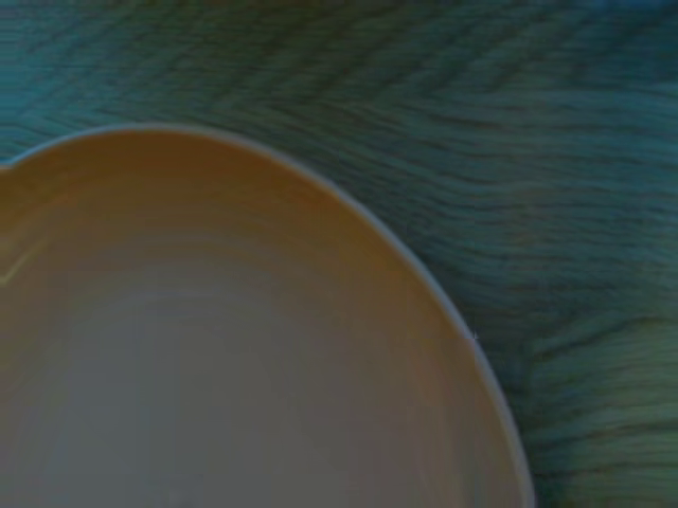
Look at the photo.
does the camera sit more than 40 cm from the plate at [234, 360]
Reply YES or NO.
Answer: NO
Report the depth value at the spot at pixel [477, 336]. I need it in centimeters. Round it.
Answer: 16 cm.
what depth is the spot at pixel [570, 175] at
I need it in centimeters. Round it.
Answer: Looks like 15 cm.
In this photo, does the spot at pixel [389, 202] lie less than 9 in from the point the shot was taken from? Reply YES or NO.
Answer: YES
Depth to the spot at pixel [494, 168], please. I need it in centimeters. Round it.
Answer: It's roughly 16 cm from the lens.
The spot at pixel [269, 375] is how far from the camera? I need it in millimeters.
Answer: It's about 173 mm away.
